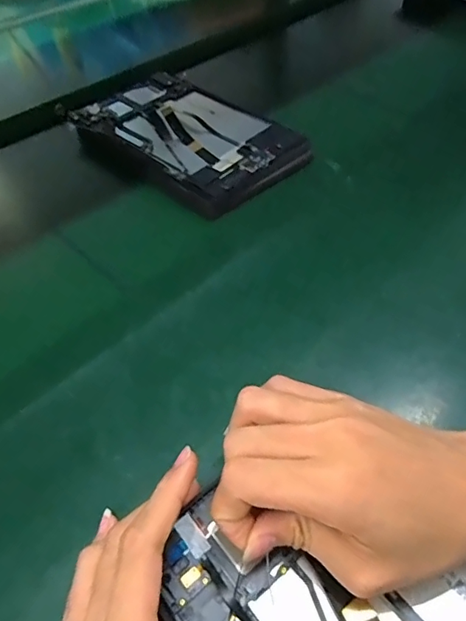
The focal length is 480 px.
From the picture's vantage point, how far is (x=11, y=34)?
1.087 m

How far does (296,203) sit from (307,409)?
29.8cm

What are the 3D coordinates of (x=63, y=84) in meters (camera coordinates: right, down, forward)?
(-0.425, -0.569, 1.195)

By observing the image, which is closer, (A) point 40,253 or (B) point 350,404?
(B) point 350,404

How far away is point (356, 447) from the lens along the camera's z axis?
0.223 metres

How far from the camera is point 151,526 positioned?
0.218 m

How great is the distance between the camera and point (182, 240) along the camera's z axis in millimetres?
461

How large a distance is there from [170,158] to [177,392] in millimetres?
270

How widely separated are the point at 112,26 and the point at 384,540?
1.254 meters

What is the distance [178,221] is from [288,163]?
130 mm

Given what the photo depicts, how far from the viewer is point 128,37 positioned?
115.6 centimetres

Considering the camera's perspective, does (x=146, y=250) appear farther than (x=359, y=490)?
Yes

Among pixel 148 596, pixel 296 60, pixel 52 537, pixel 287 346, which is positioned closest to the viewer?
pixel 148 596

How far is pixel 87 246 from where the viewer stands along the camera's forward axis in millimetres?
453

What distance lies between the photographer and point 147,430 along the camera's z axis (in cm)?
32.9

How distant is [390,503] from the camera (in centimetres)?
21.6

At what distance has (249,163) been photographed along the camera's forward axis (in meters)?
0.489

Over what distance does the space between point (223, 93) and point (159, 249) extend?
0.850 metres

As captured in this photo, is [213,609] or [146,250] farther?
[146,250]

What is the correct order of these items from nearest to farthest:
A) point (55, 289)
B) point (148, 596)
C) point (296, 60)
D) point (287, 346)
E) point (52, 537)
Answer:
point (148, 596)
point (52, 537)
point (287, 346)
point (55, 289)
point (296, 60)

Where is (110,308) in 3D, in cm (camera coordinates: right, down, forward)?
(-10.4, -0.1, 40.5)

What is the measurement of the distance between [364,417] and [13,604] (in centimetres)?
22.0

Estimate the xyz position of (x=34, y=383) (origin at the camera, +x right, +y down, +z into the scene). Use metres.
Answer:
(-0.147, 0.054, 0.352)
